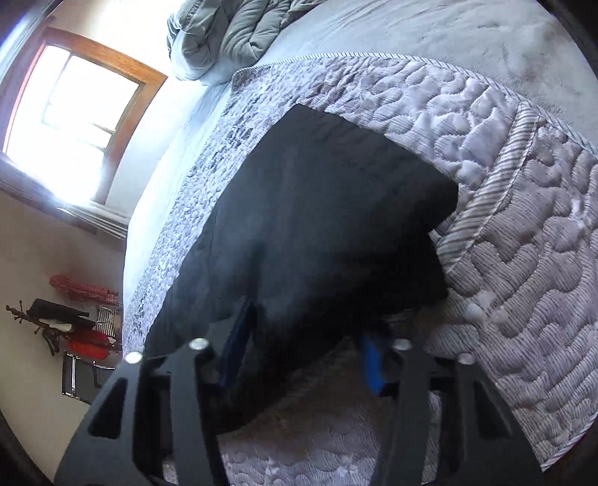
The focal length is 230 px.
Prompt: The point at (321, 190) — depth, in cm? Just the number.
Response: 11.3

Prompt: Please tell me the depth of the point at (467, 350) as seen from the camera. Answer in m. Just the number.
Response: 0.085

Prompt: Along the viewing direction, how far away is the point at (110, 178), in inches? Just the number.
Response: 60.0

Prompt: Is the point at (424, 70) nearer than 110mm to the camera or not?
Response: no

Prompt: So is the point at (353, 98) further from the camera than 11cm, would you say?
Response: yes

